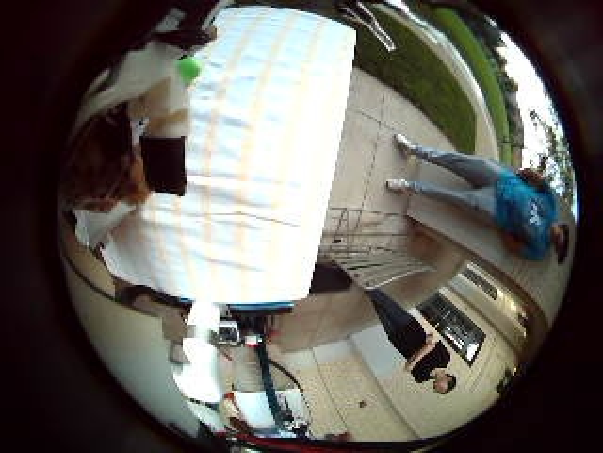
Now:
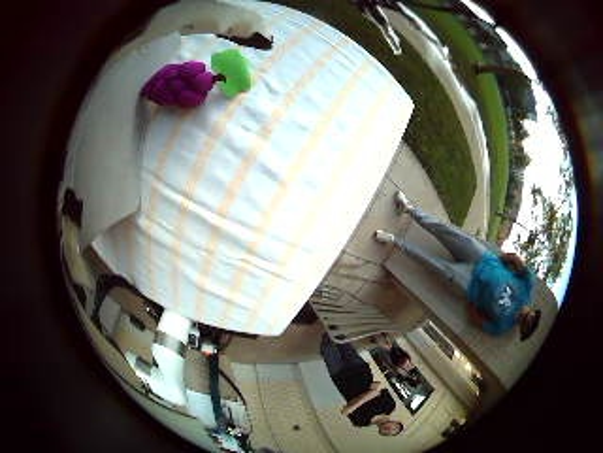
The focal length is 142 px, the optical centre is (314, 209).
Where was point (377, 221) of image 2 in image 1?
[385, 171]
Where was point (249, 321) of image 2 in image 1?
[267, 284]
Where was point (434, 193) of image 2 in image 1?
[434, 129]
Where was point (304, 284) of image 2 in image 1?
[306, 223]
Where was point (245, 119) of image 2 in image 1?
[203, 92]
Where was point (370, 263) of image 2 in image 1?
[391, 215]
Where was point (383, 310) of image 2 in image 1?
[418, 262]
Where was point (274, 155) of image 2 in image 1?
[233, 107]
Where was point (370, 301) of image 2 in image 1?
[402, 254]
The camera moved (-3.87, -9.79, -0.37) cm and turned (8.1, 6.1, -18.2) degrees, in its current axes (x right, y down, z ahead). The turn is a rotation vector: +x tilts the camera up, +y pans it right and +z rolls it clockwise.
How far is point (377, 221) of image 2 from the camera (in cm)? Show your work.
Match in image 1: (385, 171)
Lens distortion: small
Without the rotation = (385, 171) rotated by (-8.1, -6.1, 18.2) degrees = (371, 213)
Disparity in y = 213 − 221 = -8 px, too small to triangulate
Depth by eye ≈ 129.8 cm
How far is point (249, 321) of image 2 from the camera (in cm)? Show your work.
Match in image 1: (267, 284)
Lens distortion: too large to triangulate
Depth by eye ≈ 27.1 cm
